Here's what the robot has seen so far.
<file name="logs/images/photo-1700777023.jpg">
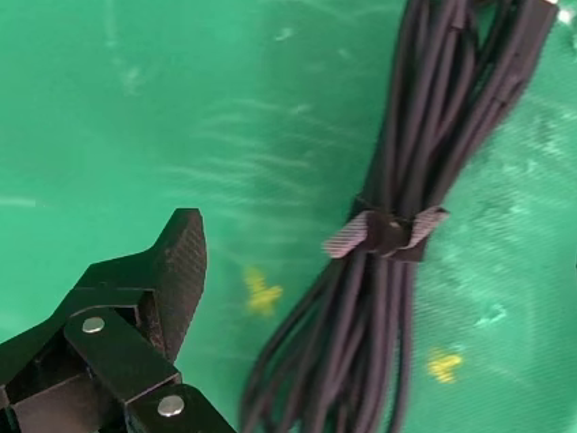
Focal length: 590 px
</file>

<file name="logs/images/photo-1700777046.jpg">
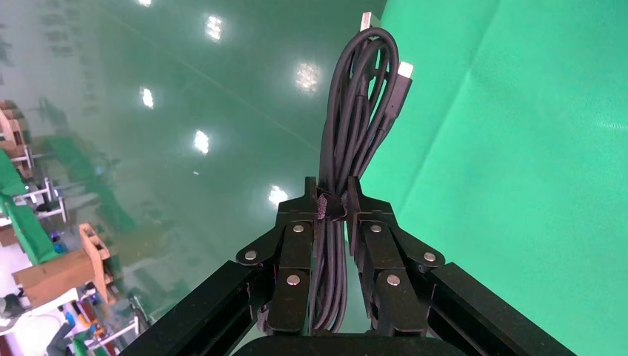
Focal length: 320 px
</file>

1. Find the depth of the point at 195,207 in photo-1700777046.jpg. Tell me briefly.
78.7 centimetres.
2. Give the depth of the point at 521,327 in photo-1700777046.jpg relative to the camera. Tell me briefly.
Roughly 8.1 centimetres.
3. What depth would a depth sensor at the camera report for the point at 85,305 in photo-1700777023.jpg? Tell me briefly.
Estimated at 11.8 centimetres.
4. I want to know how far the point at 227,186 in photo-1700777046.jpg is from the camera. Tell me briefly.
Approximately 67.0 centimetres.
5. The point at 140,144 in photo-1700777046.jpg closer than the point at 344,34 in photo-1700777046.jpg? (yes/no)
No.
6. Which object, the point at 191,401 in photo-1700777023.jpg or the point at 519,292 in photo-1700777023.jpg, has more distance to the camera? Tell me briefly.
My answer is the point at 519,292 in photo-1700777023.jpg.
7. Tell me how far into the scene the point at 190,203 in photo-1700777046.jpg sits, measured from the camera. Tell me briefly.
Its depth is about 79.5 centimetres.
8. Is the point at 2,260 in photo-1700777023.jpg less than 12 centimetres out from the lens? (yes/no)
No.
